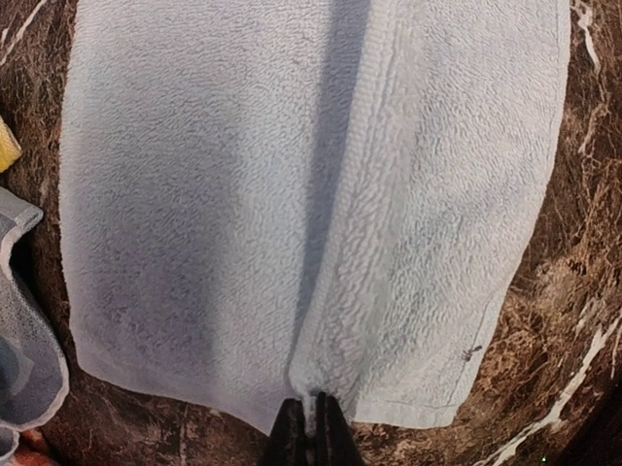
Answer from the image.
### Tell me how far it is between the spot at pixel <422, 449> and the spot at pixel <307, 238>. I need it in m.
0.12 meters

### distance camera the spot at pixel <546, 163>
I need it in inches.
4 inches

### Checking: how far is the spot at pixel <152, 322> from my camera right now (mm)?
125 millimeters

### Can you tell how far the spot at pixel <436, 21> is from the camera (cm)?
9 centimeters

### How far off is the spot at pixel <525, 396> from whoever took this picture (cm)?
11 centimeters

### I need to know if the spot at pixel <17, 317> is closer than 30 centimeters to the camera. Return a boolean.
true

